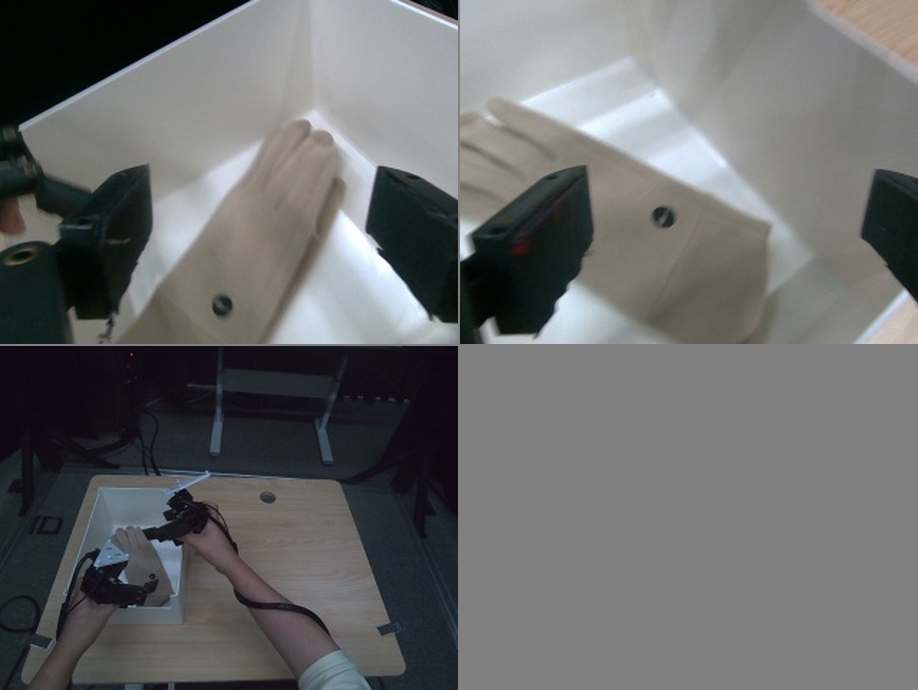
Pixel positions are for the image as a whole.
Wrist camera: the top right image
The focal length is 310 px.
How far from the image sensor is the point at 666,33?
0.239 meters

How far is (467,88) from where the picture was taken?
0.788 feet

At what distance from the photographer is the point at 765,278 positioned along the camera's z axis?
0.638ft

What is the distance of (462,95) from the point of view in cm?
24.1

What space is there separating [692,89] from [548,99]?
130mm

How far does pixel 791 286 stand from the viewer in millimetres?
200

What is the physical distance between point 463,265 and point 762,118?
0.558 ft

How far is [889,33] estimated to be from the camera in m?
0.358

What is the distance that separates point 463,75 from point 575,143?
4.16 inches

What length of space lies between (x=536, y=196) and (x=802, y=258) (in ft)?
0.611

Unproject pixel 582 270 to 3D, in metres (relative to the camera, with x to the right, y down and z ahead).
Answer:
(-0.061, 0.057, 0.181)

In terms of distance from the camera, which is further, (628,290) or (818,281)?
(818,281)

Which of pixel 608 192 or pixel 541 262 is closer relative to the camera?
pixel 541 262

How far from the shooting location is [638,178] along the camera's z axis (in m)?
0.209

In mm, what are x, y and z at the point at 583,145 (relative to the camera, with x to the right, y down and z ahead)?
(-71, -18, 212)

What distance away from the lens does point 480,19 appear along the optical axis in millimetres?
215

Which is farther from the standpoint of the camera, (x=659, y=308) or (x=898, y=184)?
(x=659, y=308)
